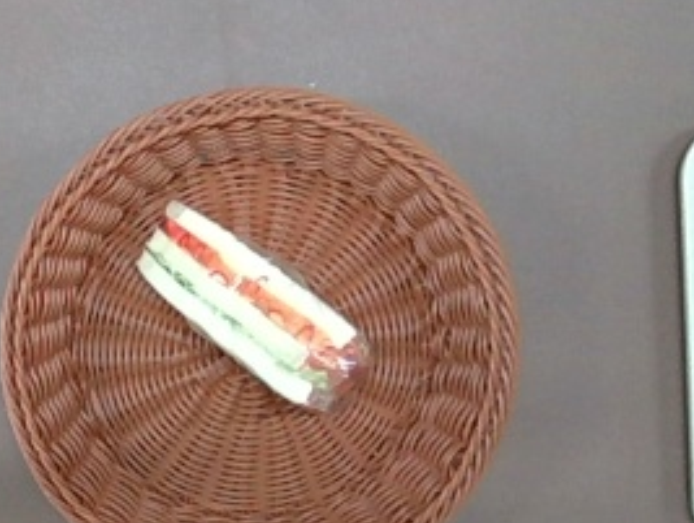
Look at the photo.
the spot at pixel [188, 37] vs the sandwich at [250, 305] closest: the sandwich at [250, 305]
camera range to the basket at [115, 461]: 60 cm
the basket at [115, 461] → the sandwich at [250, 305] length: 16 cm
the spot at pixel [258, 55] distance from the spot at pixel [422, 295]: 17 cm
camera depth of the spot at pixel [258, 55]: 62 cm
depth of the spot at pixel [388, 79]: 63 cm
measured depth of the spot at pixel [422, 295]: 62 cm
